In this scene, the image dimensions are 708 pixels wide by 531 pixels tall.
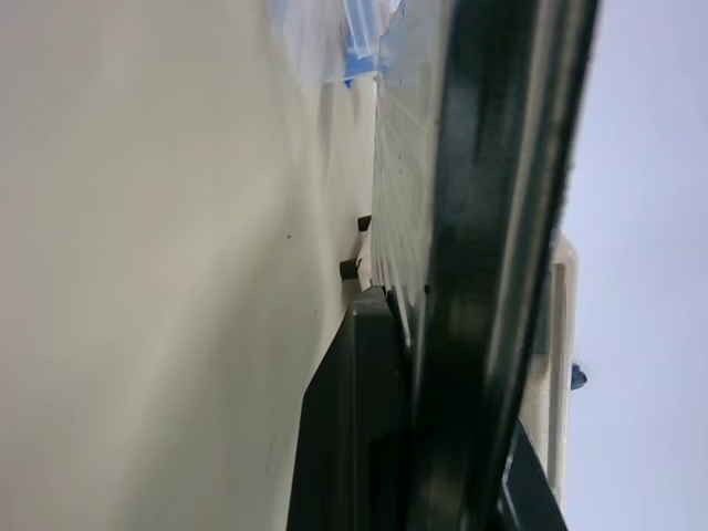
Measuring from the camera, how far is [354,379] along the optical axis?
64 mm

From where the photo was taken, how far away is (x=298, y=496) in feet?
0.193

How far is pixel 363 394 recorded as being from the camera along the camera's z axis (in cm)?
6.2
